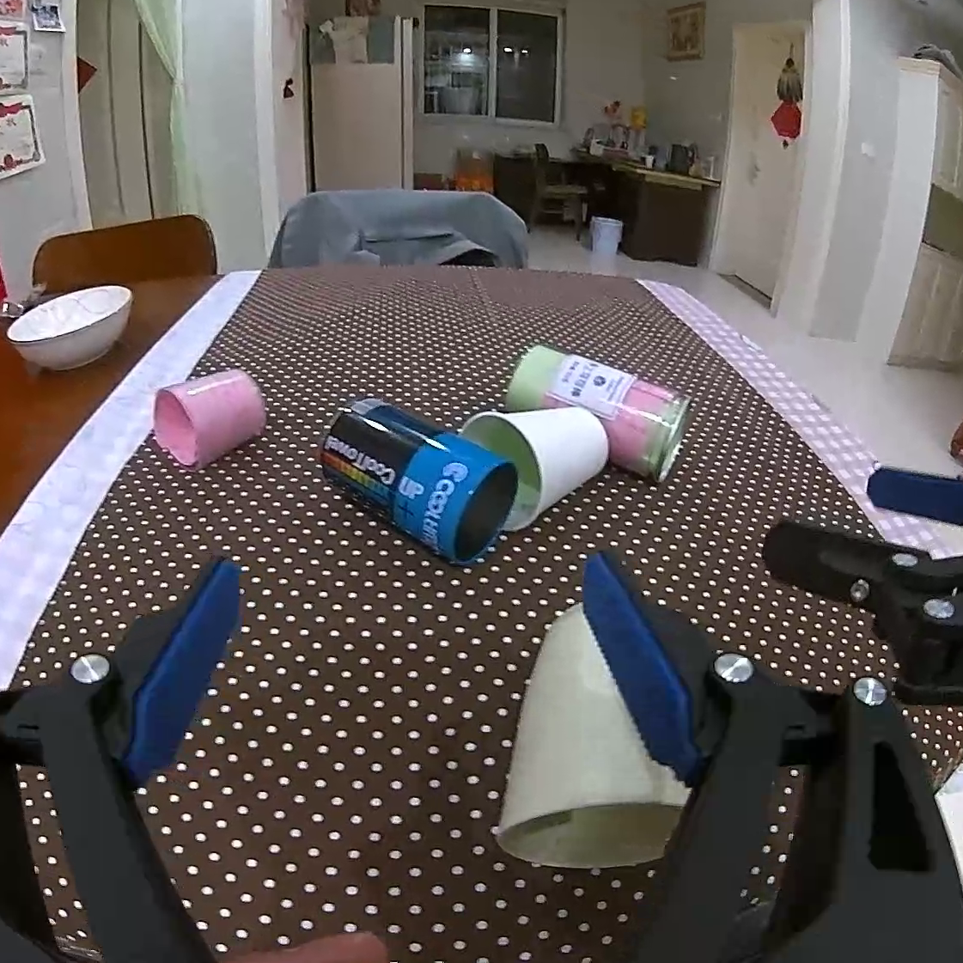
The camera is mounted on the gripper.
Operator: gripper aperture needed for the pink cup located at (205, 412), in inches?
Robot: Around 2.4 inches.
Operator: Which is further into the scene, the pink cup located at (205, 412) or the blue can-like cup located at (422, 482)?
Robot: The pink cup.
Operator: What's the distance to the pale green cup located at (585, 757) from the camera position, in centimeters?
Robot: Around 13.3 centimeters.
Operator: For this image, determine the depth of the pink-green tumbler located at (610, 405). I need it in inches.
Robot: Around 13.9 inches.
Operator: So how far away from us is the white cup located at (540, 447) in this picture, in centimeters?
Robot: Around 29.5 centimeters.
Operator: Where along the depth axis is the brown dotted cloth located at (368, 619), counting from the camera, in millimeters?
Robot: Around 268 millimeters.
